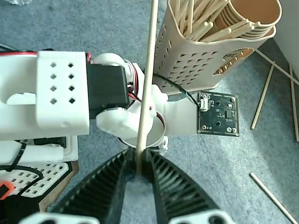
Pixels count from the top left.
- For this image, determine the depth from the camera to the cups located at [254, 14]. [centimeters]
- 30.1 cm
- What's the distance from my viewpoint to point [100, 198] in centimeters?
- 8.7 cm
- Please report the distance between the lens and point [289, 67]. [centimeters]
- 48.4 cm
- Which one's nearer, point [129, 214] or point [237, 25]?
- Point [237, 25]
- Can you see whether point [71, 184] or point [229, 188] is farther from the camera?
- Point [229, 188]
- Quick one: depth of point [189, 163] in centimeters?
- 35.3 cm
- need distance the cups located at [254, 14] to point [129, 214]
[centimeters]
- 34.0 cm
